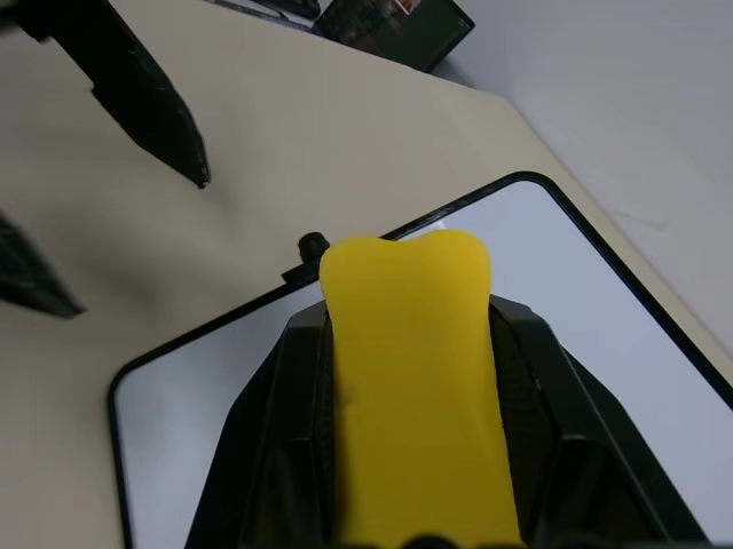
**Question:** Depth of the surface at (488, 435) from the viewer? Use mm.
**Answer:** 77

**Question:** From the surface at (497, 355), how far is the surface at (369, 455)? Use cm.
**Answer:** 3.0

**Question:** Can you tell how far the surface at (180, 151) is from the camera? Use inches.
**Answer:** 6.8

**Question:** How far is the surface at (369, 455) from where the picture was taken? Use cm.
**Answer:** 7.7

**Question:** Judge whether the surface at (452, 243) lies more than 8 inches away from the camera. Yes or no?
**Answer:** no

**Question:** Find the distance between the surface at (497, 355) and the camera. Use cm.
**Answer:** 8.4

